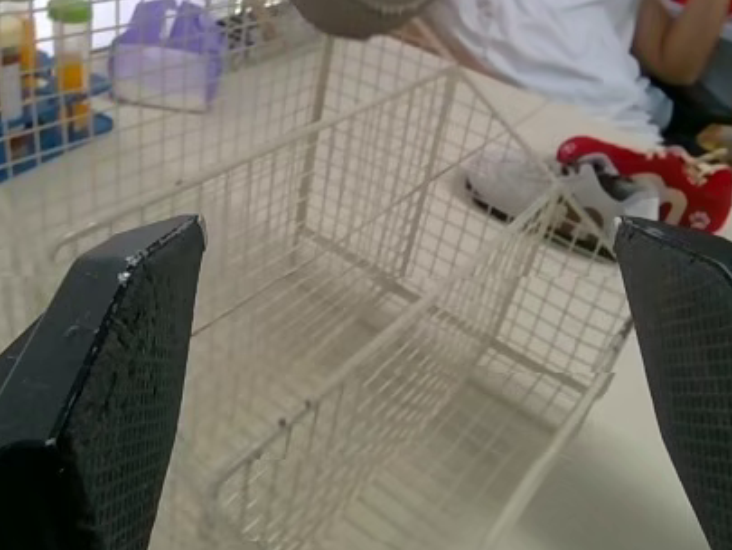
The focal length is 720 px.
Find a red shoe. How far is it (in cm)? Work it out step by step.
Location: (694, 190)
Edges: (564, 143), (730, 208)
Span in the image = √((730 − 564)² + (208 − 143)²) = 178 px
Real span ≈ 15.7 cm
Depth = focal length × real span / span in the image = 720 × 15.7 / 178 = 63.5 cm
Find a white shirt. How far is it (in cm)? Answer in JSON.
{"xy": [543, 2], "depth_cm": 108.2}
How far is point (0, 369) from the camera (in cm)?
6.3
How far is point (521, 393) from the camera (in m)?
0.432
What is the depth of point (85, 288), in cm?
7.2
